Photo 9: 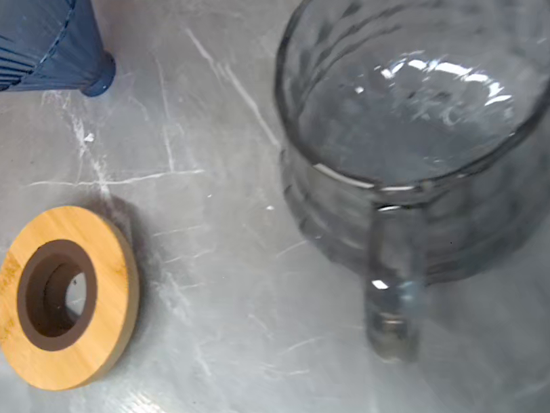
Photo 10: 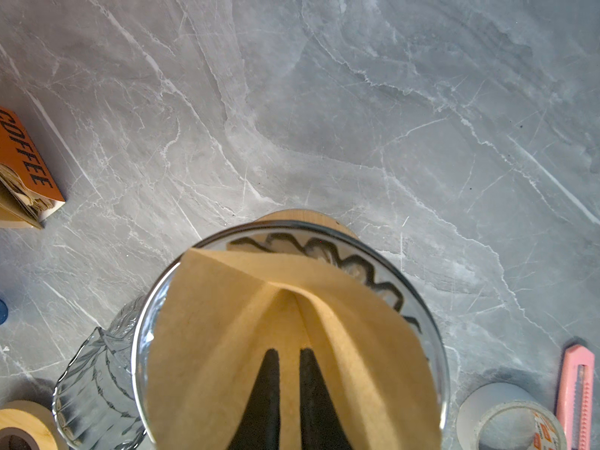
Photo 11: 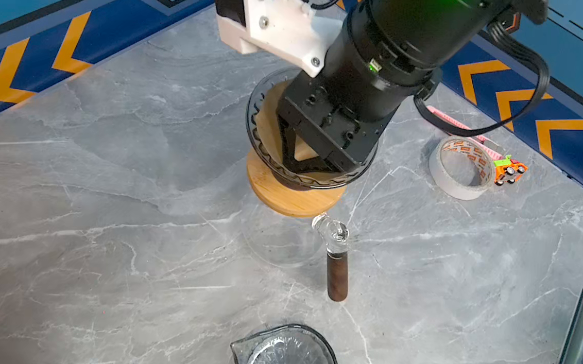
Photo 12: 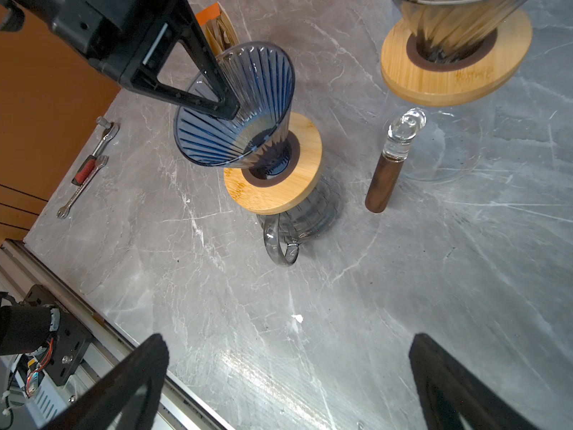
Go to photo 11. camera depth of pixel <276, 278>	40 centimetres
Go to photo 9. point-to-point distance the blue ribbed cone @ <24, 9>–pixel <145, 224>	14 centimetres
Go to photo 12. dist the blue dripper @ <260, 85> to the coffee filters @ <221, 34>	24 centimetres
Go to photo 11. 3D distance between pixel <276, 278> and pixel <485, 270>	28 centimetres
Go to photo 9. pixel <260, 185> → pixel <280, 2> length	10 centimetres
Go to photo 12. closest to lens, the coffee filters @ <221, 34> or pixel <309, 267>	pixel <309, 267>
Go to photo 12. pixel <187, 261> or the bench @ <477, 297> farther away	pixel <187, 261>
